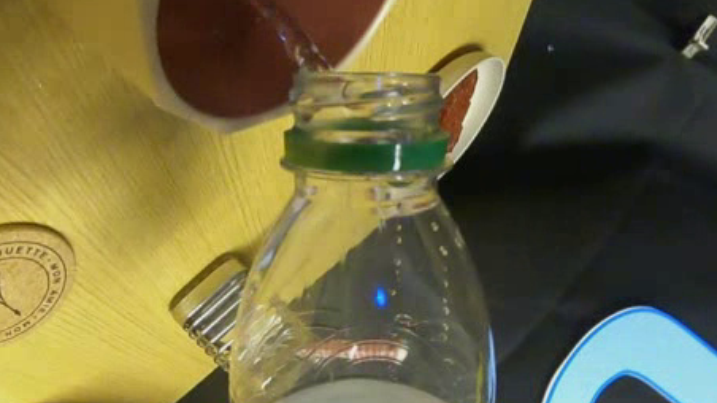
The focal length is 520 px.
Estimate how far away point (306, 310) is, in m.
0.098
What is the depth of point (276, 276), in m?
0.102
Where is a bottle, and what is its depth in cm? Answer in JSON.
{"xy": [362, 338], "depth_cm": 9.6}
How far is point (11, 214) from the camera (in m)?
0.217
